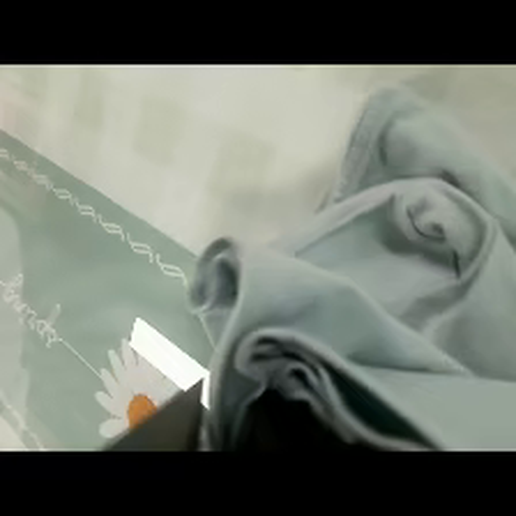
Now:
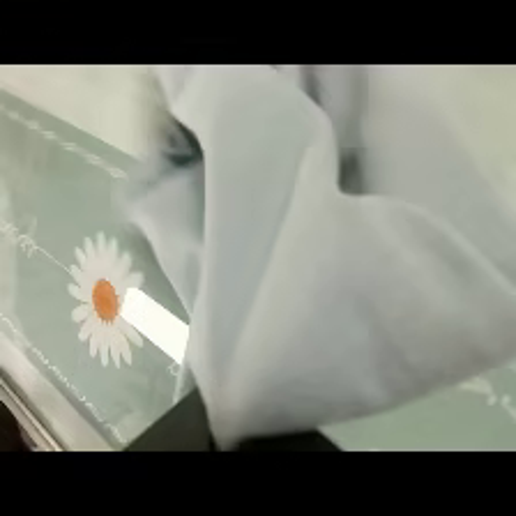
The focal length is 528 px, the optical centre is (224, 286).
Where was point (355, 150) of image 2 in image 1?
out of view
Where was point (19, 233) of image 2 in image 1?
[37, 318]
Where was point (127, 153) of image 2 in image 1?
[183, 247]
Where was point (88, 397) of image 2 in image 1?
out of view
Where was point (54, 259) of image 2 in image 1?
[80, 357]
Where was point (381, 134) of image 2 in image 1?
out of view
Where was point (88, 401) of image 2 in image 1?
out of view
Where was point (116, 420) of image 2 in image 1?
out of view
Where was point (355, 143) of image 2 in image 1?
out of view
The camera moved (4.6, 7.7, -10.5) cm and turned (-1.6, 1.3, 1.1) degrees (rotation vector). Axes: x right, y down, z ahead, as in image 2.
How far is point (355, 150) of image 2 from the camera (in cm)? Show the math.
Match in image 1: out of view, so can't triangulate
Depth by eye ≈ 30.6 cm
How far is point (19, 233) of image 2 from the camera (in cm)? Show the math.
Match in image 1: (37, 318)
Lens distortion: small
With the camera's turn undone = (37, 318) rotated by (1.6, -1.3, -1.1) degrees = (24, 307)
Parallax in y = 307 − 233 = 74 px
Pixels from centre = 307 − 286 = 21 px
Depth = (focal length × move down − pixels from centre × move ahead) / parallax = (528 × 7.7 − 21 × (-10.5)) / 74 = (4065.6 − (-220.5)) / 74 = 4286.1 / 74 = 57.9 cm
